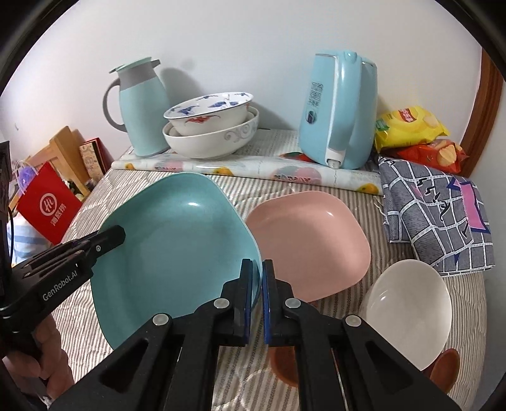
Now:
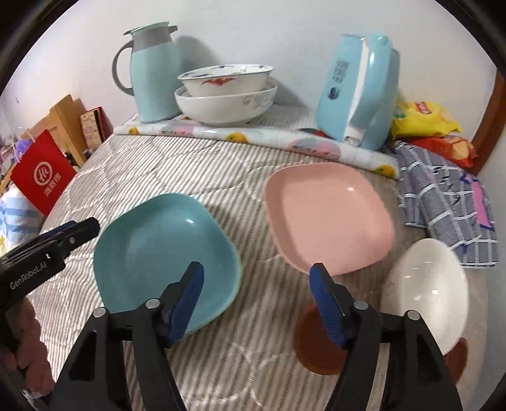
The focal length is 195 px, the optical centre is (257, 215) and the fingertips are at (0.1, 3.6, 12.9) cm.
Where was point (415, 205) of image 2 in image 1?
[398, 222]
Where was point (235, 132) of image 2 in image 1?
[220, 166]
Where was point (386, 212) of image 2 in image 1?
[364, 235]
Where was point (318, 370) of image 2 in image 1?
[293, 384]
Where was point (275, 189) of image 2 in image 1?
[258, 221]
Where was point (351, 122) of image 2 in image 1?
[330, 145]
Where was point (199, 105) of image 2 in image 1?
[184, 143]
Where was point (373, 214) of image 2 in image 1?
[351, 237]
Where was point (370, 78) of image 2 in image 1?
[343, 98]
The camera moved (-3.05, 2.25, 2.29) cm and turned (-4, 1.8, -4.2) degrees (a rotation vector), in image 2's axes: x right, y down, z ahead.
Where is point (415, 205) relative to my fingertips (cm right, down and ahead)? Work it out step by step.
Match in image 1: (398, 222)
Lens distortion: too large to triangulate
Depth by eye ≈ 20.5 cm
Right of the camera ≈ 22.0 cm
Down from the camera ≈ -1.4 cm
From the fingertips = (right, down, depth) - fingertips = (22.0, -1.4, 20.5) - (0.1, 3.6, 12.9) = (21.9, -5.0, 7.6) cm
Would closing now pinch that exact spot? no
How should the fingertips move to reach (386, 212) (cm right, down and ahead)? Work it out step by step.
Match in image 1: (364, 235)
Lens distortion: too large to triangulate
Depth by eye ≈ 19.3 cm
Right of the camera ≈ 15.3 cm
Down from the camera ≈ -0.4 cm
From the fingertips = (right, down, depth) - fingertips = (15.3, -0.4, 19.3) - (0.1, 3.6, 12.9) = (15.2, -4.0, 6.4) cm
Would closing now pinch that exact spot? no
